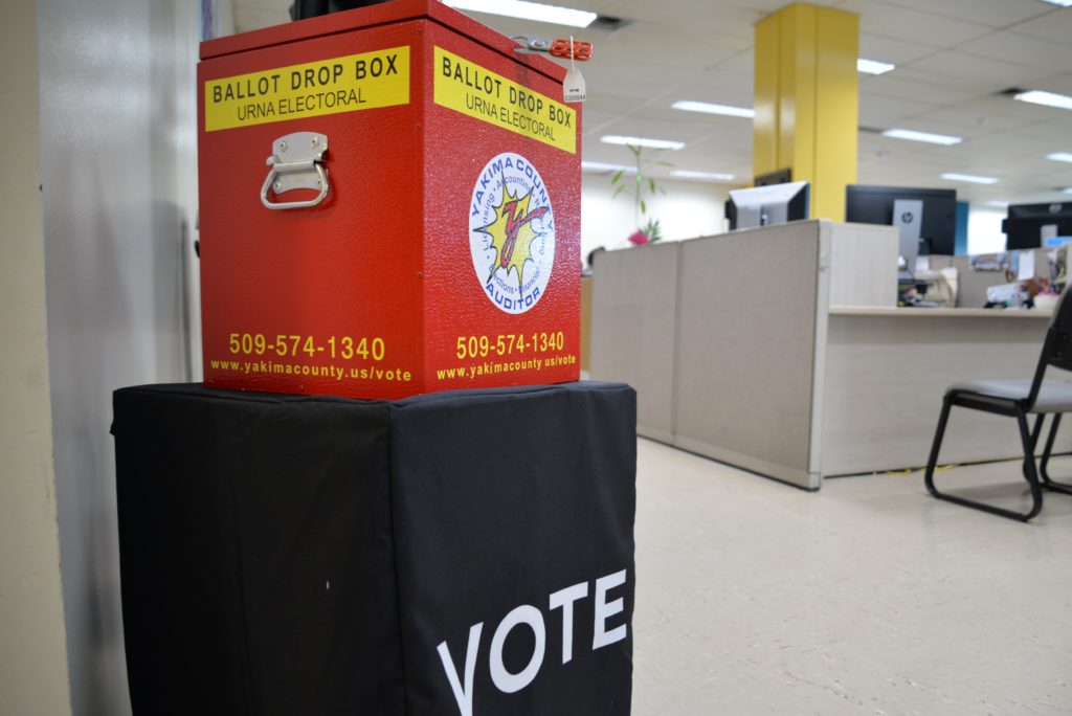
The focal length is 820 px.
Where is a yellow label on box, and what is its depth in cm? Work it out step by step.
Location: (310, 89)
Opposite edges: (205, 108), (408, 72)
Span in pixels = √((408 - 205)² + (108 - 72)²) = 206 px
Actual span ≈ 24.6 cm
Depth = focal length · actual span / span in pixels = 820 · 24.6 / 206 = 97.9 cm
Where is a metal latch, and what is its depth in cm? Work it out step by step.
Location: (296, 170)
Opposite edges: (277, 208), (314, 132)
Span in pixels = √((314 - 277)² + (208 - 132)²) = 85 px
Actual span ≈ 10.0 cm
Depth = focal length · actual span / span in pixels = 820 · 10.0 / 85 = 96.5 cm
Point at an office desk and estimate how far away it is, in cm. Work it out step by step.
Location: (917, 379)
Opposite edges: (822, 420), (1045, 330)
Span in pixels = √((1045 - 822)² + (420 - 330)²) = 240 px
Actual span ≈ 104.6 cm
Depth = focal length · actual span / span in pixels = 820 · 104.6 / 240 = 357.4 cm
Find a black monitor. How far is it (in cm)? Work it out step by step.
Location: (924, 224)
Opposite edges: (845, 194), (955, 229)
Span in pixels = √((955 - 845)² + (229 - 194)²) = 115 px
Actual span ≈ 58.6 cm
Depth = focal length · actual span / span in pixels = 820 · 58.6 / 115 = 417.8 cm
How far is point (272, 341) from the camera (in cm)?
101.6
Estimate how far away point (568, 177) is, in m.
1.147
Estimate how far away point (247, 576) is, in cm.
95.1
